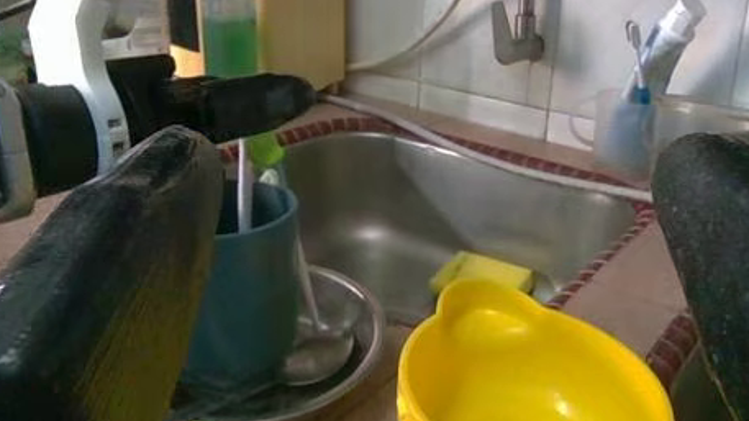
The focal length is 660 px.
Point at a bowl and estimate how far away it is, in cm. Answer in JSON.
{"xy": [535, 418], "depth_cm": 29.6}
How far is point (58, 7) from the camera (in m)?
0.275
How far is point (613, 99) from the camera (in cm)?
66.1
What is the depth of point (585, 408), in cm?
28.9
